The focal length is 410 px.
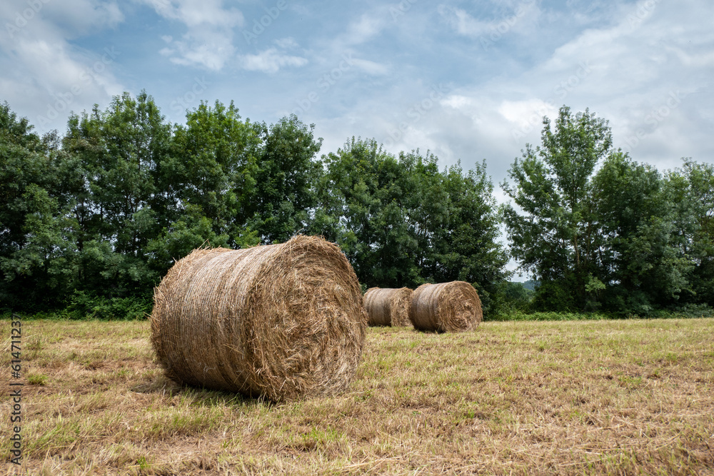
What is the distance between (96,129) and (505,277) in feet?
68.7

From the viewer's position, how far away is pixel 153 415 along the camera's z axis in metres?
3.45

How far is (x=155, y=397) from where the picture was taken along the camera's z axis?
4094 millimetres

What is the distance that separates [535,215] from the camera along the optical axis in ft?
76.8

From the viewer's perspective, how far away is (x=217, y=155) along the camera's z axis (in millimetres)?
18844

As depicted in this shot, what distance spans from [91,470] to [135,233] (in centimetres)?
1708

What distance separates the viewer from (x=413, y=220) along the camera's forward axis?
23.9 m

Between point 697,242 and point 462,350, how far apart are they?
76.1ft

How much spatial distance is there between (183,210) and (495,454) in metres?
18.1

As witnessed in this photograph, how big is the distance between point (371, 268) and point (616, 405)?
1849cm

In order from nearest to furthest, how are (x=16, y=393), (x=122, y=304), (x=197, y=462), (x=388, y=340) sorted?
(x=197, y=462) < (x=16, y=393) < (x=388, y=340) < (x=122, y=304)

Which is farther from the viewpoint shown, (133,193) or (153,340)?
(133,193)

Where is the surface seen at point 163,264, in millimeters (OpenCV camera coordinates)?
(-7813, 1069, 16672)

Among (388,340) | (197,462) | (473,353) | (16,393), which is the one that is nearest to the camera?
(197,462)

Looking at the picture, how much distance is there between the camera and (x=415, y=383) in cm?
467

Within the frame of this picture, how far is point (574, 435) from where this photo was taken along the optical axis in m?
3.08

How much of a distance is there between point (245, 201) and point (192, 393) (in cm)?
1637

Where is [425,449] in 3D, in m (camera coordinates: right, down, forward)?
(0.48, 1.47, 2.85)

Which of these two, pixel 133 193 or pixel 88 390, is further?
pixel 133 193

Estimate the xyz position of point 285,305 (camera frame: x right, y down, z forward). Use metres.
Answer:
(-0.79, 0.74, 4.54)

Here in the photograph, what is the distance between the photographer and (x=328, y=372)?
471 cm

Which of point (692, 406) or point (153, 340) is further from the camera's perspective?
point (153, 340)

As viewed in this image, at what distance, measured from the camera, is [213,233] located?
1634 centimetres
